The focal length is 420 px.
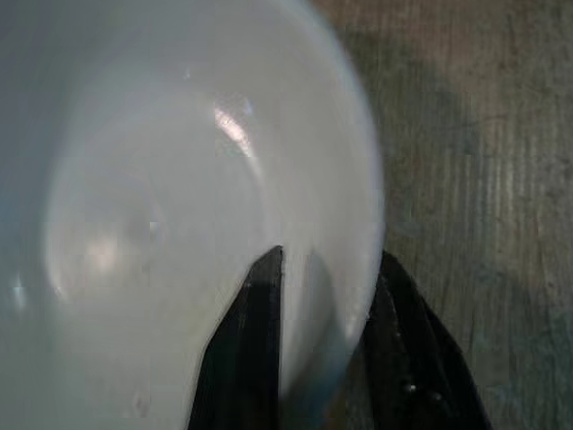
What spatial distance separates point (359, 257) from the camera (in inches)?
3.07

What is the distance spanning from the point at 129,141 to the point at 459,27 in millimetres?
114

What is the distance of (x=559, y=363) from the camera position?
0.103 meters

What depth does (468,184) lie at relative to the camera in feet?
0.396

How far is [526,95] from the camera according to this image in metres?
0.124

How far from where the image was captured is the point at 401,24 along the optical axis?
0.140 meters

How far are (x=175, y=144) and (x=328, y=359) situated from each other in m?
0.083

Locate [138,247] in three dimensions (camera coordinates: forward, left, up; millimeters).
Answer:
(129, 46, -10)

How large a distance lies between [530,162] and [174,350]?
116 millimetres

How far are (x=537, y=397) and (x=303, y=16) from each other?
10.5 cm

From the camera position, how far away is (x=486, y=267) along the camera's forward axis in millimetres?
113

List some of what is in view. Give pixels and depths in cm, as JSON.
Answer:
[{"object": "bowl", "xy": [139, 207], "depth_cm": 13.0}]

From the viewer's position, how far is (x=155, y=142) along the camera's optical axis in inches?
5.16

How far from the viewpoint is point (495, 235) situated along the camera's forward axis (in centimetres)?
11.5

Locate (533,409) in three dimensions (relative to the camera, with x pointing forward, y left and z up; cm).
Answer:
(10.2, -6.0, -4.7)
